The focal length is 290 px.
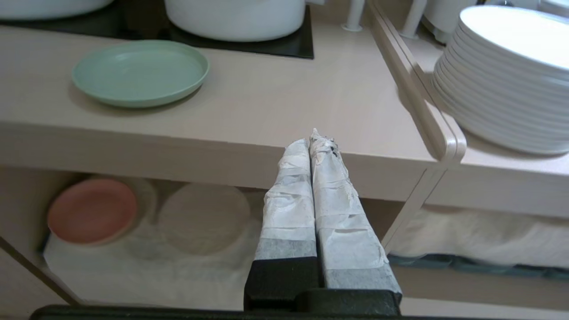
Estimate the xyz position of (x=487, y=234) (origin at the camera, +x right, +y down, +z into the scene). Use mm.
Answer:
(496, 181, 700)

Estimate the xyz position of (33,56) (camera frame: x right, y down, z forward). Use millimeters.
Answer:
(-416, -171, 463)

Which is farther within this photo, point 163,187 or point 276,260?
point 163,187

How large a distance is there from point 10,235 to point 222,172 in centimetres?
56.9

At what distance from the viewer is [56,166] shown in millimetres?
417

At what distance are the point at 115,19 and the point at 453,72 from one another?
0.656 meters

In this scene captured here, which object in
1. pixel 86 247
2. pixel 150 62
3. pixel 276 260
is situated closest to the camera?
pixel 276 260

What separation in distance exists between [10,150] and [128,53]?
0.742 ft

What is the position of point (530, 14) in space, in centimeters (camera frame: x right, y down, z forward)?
(40.3, -24.3, 46.9)

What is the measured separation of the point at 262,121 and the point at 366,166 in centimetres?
15.6

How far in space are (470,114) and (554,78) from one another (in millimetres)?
97

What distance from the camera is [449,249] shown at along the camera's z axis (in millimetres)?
740

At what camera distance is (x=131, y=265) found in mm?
677

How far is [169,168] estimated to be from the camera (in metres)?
0.407

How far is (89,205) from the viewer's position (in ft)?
2.434

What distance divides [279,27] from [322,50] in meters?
0.099

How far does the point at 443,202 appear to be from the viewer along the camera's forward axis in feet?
1.514

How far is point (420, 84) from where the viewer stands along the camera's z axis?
1.578ft

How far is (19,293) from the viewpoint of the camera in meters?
0.757

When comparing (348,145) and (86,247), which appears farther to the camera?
(86,247)

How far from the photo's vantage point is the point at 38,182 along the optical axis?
66.6cm

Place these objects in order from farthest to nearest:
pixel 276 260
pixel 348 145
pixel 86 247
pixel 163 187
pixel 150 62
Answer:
pixel 163 187
pixel 86 247
pixel 150 62
pixel 348 145
pixel 276 260

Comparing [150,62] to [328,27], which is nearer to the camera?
[150,62]
